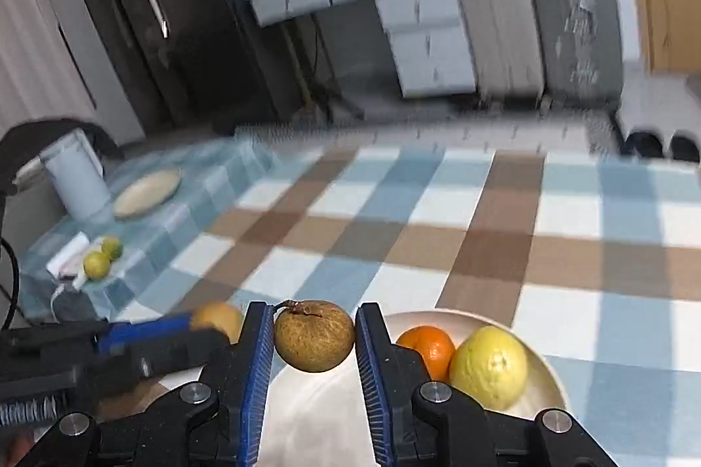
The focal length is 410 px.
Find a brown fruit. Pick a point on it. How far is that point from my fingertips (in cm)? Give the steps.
Where the fingertips would meet: pixel (315, 329), depth: about 12.9 cm
Brown fruit: pixel (313, 331), depth: about 12.3 cm
Forward = object depth - fingertip depth = 12.3 - 12.9 = -0.6 cm
Right of the fingertips: about -0.1 cm
Down from the fingertips: about -0.1 cm
Straight-line distance = sqrt(forward^2 + right^2 + down^2) = sqrt((-0.6)^2 + (-0.1)^2 + (-0.1)^2) = 0.6 cm
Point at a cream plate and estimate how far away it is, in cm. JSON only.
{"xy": [148, 192], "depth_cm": 95.8}
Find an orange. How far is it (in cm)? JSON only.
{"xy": [426, 340], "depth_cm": 23.8}
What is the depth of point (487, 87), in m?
1.548
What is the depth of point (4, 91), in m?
2.460
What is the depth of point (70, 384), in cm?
11.2
